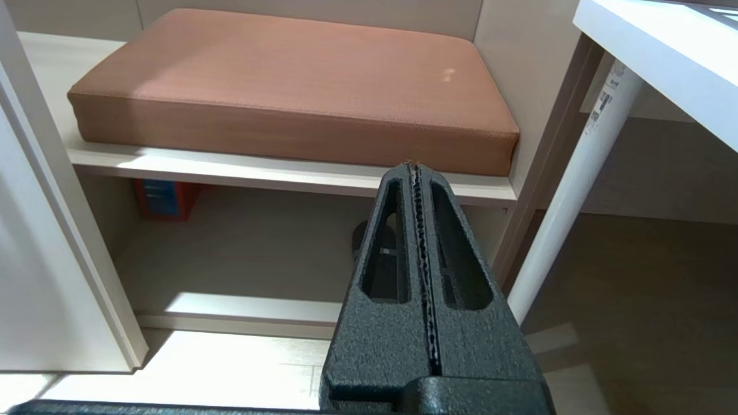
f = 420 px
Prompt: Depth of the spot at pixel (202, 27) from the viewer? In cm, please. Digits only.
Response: 81

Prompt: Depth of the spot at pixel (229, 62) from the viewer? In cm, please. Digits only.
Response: 70

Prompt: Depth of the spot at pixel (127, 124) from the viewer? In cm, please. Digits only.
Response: 62

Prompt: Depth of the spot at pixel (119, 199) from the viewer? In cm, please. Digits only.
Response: 89

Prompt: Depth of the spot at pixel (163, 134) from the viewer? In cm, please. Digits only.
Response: 63

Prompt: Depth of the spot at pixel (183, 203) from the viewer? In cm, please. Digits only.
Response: 98

